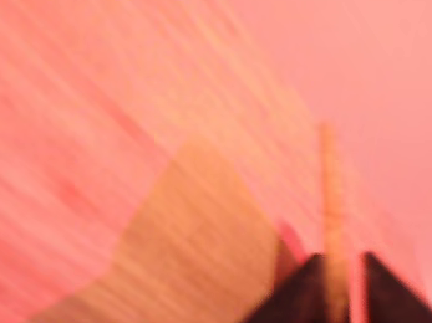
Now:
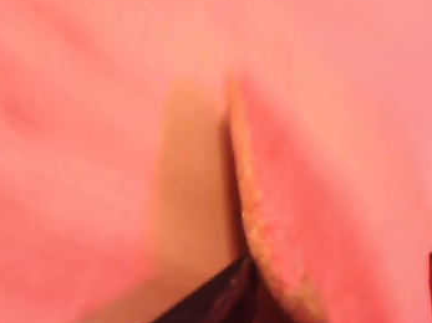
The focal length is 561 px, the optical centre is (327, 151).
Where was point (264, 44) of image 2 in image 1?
[280, 149]
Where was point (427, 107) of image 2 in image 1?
[422, 224]
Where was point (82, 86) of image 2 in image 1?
[123, 174]
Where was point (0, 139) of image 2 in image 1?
[50, 217]
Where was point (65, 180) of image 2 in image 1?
[97, 261]
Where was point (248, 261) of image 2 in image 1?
on the gripper
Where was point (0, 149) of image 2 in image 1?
[49, 226]
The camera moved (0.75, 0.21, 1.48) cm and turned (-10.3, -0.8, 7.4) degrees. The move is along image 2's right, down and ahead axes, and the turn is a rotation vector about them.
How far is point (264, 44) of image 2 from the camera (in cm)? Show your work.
Match in image 1: (280, 149)
Lens distortion: small
Without the rotation = (280, 149) rotated by (10.3, 0.8, -7.4) degrees = (281, 53)
Parallax in x = 281 - 264 = 17 px
Pixels from centre = 281 - 327 = -46 px
Depth = (focal length * move right - pixels from centre * move ahead) / parallax = (561 * 0.75 - (-46) * 1.48) / 17 = (420.75 - (-68.08)) / 17 = 488.83 / 17 = 28.8 cm
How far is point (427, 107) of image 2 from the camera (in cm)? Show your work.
Match in image 1: (422, 224)
Lens distortion: small
Without the rotation = (422, 224) rotated by (10.3, 0.8, -7.4) degrees = (432, 110)
Parallax in x = 432 - 427 = 5 px, too small to triangulate
Estimated depth ~ 56.4 cm
